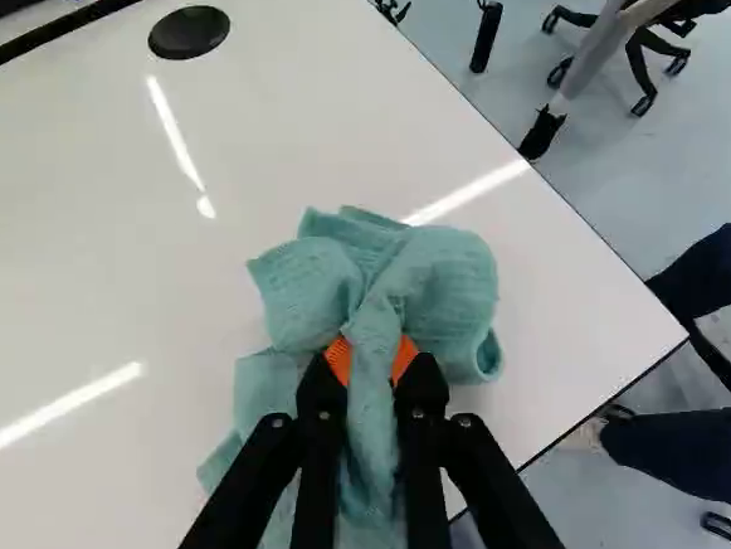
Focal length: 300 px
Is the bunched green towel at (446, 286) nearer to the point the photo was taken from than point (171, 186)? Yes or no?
yes
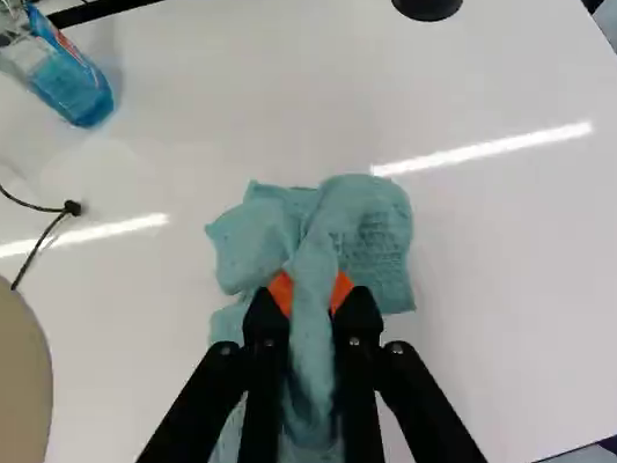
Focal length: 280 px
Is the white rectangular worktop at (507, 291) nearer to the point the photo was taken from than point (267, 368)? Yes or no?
no
